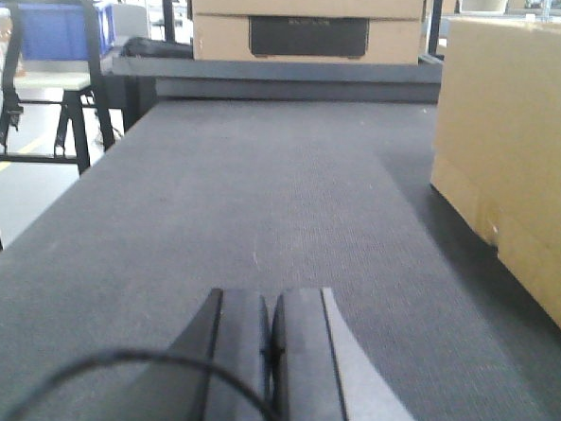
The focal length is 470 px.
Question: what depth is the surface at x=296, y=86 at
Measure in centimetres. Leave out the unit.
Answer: 99.5

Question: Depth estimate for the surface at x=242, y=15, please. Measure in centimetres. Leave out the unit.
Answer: 92.5

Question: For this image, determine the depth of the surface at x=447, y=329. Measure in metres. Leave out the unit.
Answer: 0.355

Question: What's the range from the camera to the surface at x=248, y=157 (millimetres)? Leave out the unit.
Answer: 690

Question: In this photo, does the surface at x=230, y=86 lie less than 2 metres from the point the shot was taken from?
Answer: Yes.

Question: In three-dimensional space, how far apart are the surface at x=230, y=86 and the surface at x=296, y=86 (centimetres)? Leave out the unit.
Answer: 14.3

